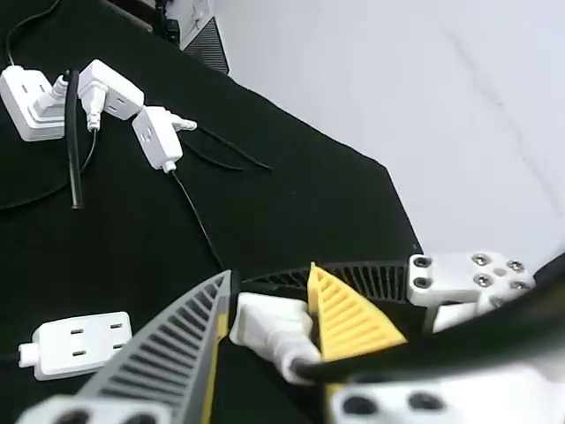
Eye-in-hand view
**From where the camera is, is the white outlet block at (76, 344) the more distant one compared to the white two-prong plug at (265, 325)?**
yes

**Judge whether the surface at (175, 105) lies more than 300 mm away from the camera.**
yes

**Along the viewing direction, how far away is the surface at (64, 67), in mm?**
309 mm

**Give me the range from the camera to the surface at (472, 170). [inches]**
28.4 in

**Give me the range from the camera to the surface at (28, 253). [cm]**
23.3 cm

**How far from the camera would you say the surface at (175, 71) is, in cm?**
39.7 cm

